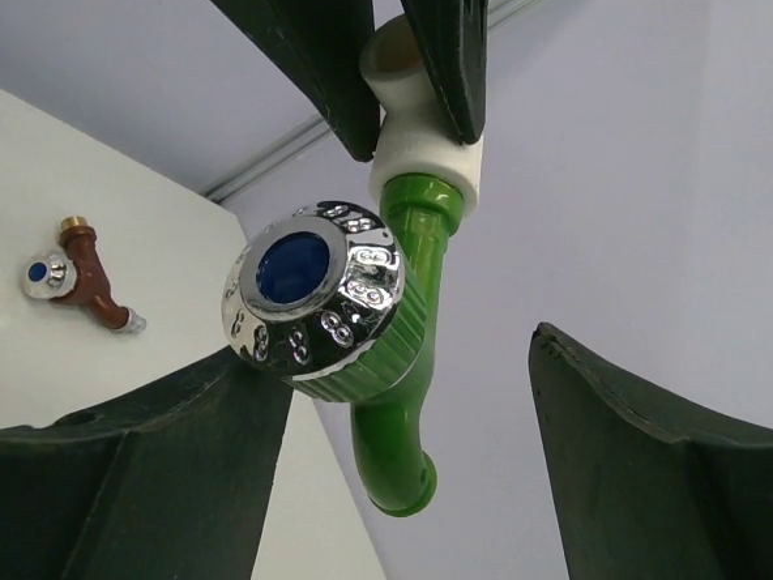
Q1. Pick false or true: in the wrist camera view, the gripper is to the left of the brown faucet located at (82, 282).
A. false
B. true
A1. A. false

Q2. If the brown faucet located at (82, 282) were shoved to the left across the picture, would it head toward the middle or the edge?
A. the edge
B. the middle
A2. A. the edge

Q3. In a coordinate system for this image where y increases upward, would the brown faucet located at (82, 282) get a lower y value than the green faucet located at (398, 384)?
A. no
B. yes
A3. A. no

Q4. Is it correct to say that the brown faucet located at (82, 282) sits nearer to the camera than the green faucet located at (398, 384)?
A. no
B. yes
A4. A. no

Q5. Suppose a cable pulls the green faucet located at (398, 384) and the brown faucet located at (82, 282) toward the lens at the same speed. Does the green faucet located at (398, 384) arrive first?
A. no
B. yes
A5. B. yes

